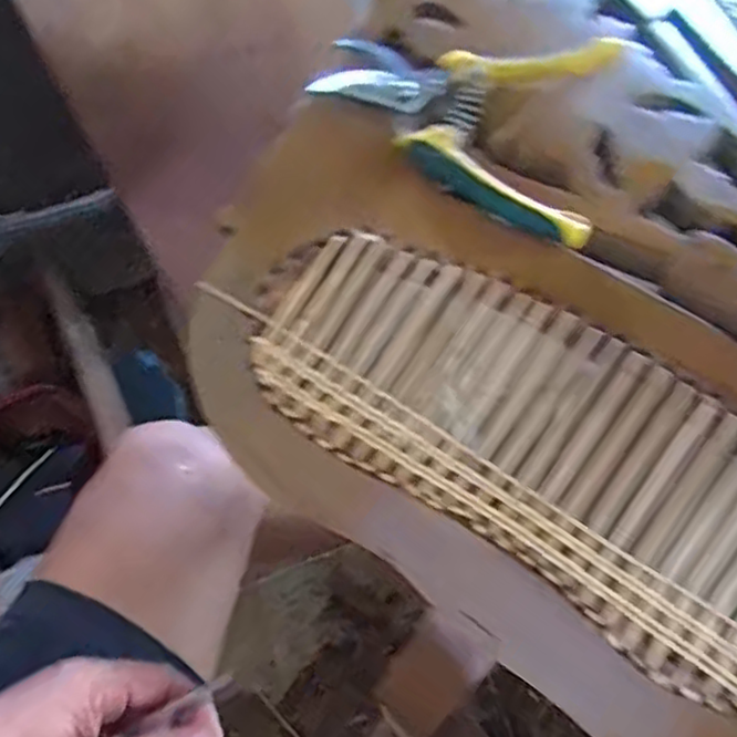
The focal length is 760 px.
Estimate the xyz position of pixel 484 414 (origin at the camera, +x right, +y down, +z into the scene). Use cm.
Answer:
(6.4, 2.5, 42.3)

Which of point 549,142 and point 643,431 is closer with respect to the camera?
point 643,431

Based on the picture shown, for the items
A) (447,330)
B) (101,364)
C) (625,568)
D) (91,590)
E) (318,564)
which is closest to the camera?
(625,568)

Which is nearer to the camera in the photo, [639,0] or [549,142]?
[549,142]

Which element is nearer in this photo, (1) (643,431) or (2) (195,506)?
(1) (643,431)

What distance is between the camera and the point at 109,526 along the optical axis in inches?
19.60

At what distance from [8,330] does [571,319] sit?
2.630ft

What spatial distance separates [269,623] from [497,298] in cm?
60.4

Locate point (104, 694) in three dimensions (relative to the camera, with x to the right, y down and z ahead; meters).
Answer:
(-0.128, 0.158, 0.369)

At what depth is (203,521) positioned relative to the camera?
20.19 inches

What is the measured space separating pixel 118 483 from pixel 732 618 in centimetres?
37.5

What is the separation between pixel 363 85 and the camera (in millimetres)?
462

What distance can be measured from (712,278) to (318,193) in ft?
0.764

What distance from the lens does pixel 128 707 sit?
1.260 ft

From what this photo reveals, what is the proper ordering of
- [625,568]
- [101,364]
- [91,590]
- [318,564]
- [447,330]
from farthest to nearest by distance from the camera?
1. [101,364]
2. [318,564]
3. [91,590]
4. [447,330]
5. [625,568]

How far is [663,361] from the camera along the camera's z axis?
16.21 inches

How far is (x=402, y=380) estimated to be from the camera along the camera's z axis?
440mm

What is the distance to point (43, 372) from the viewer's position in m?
0.960

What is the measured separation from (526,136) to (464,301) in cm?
11.5

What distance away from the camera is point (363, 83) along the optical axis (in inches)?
18.18

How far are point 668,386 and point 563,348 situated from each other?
59mm

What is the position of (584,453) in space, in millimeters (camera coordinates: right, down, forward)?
(117, 46, 411)

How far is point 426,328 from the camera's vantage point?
17.40 inches
